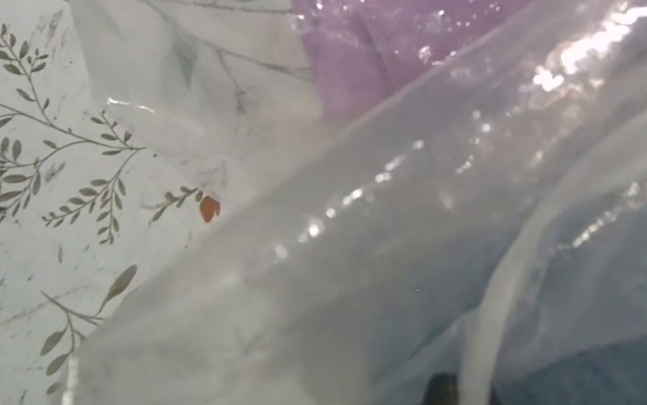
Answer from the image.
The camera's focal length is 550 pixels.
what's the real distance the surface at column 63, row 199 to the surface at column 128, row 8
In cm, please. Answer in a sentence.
The real-world distance between the surface at column 63, row 199 and the surface at column 128, row 8 is approximately 8.2 cm.
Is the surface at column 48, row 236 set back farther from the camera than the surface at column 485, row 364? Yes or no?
Yes
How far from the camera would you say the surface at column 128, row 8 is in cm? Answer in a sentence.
The camera is separated from the surface at column 128, row 8 by 26.7 cm.
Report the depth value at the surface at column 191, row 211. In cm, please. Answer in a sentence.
Seen from the camera, the surface at column 191, row 211 lies at a depth of 24.5 cm.
